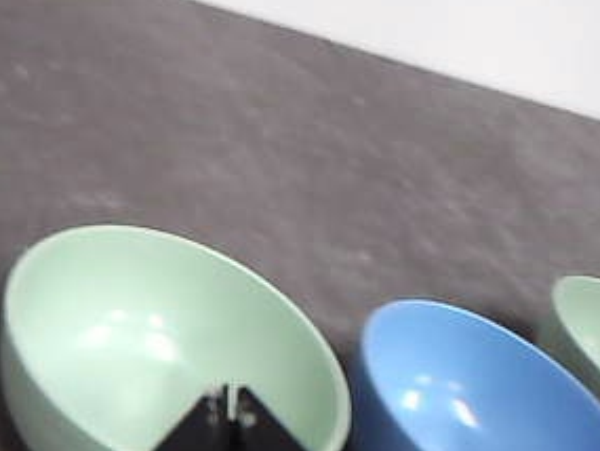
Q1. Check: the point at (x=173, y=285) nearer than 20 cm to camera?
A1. No.

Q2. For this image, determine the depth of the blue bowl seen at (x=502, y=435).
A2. From the lens, the blue bowl seen at (x=502, y=435) is about 47.5 cm away.

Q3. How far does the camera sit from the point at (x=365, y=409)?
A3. In camera coordinates, the point at (x=365, y=409) has a depth of 39.7 cm.

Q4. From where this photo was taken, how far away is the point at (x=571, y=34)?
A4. The point at (x=571, y=34) lies at roughly 104.3 cm from the camera.

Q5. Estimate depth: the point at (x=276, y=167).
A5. The range from the camera to the point at (x=276, y=167) is 65.0 cm.

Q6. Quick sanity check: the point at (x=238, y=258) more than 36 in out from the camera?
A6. No.

